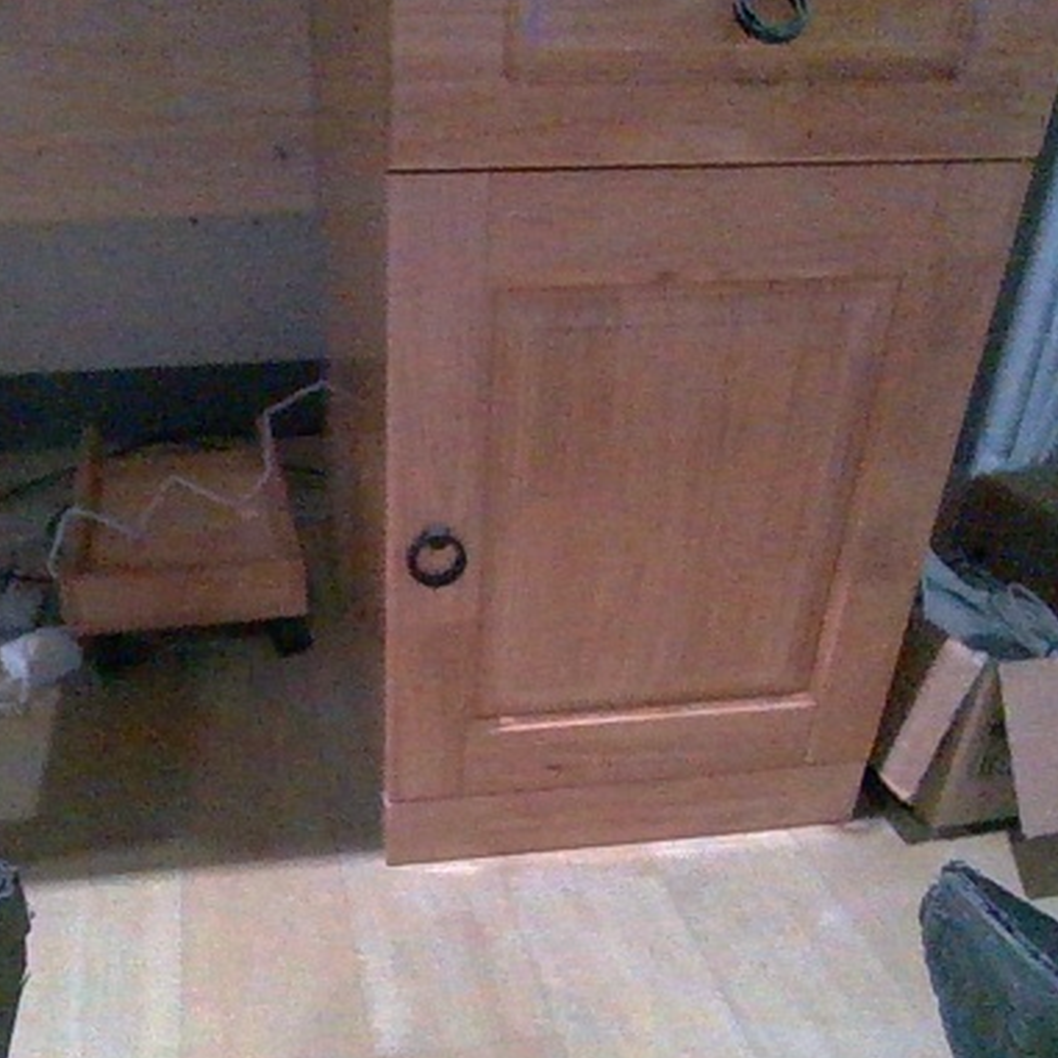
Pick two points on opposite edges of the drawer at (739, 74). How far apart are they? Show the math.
Physical size ≈ 40.2 cm
Edges: (395, 74), (1056, 74)
Size in pixels = 1056 − 395 = 661 px
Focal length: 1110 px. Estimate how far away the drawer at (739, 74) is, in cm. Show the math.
Depth = focal length × physical size / size in pixels = 1110 × 40.2 / 661 = 67.5 cm
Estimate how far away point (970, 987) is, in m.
0.093
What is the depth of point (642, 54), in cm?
63.0
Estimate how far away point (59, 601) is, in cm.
133.3
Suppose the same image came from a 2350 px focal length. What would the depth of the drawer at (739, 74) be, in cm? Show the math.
Depth = focal length × physical size / size in pixels = 2350 × 40.2 / 661 = 142.9 cm
